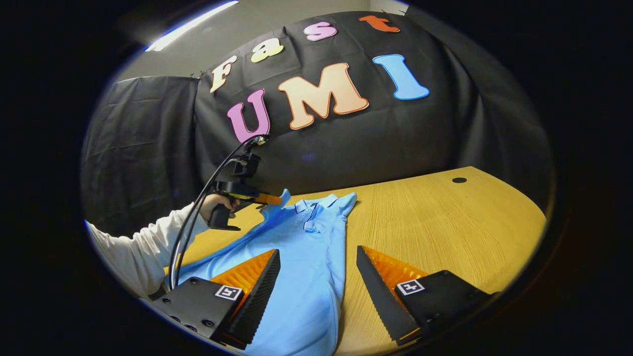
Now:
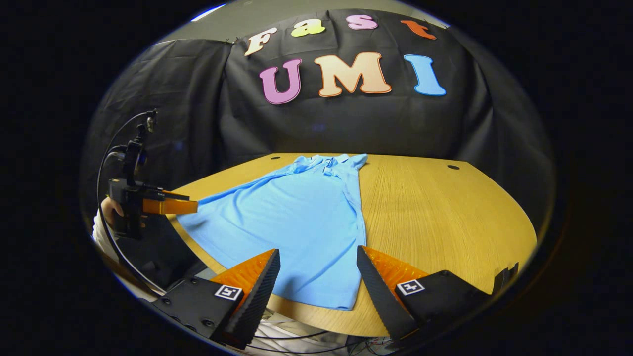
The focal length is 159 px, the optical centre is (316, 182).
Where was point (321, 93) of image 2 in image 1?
[292, 125]
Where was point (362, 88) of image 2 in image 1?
[335, 109]
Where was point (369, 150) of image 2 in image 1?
[361, 181]
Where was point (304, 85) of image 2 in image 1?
[273, 120]
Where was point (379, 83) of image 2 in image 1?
[353, 99]
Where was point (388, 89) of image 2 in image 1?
[365, 103]
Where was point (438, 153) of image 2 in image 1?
[438, 164]
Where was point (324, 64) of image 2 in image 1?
[289, 89]
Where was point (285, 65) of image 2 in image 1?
[249, 99]
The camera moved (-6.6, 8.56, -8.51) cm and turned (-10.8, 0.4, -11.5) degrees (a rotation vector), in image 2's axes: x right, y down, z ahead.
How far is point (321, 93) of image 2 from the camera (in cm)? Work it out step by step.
Match in image 1: (292, 125)
Lens distortion: too large to triangulate
Depth by eye ≈ 70.1 cm
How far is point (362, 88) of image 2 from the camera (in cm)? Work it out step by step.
Match in image 1: (335, 109)
Lens distortion: too large to triangulate
Depth by eye ≈ 62.3 cm
